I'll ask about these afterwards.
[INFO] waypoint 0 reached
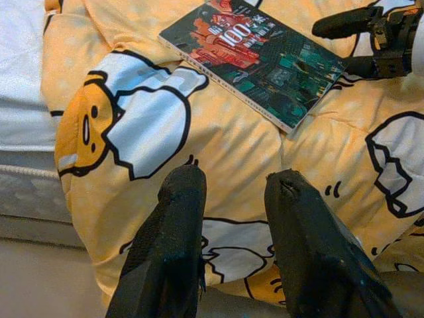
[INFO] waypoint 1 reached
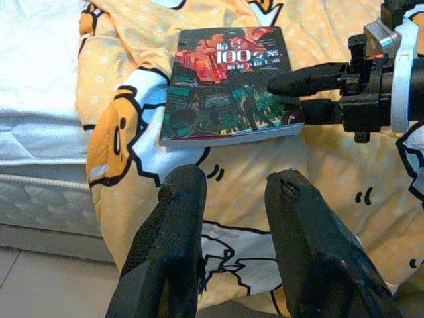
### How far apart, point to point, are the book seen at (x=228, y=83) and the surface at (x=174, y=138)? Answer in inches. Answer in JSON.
{"result_in": 3.7}

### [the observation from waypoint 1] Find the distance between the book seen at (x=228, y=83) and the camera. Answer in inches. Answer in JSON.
{"result_in": 11.9}

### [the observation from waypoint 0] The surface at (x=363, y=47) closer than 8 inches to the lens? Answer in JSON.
{"result": false}

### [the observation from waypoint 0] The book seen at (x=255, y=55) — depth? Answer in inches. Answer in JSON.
{"result_in": 12.9}

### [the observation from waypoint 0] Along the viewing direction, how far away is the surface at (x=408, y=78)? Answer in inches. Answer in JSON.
{"result_in": 12.2}

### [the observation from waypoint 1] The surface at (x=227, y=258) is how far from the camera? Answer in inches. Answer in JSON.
{"result_in": 15.0}

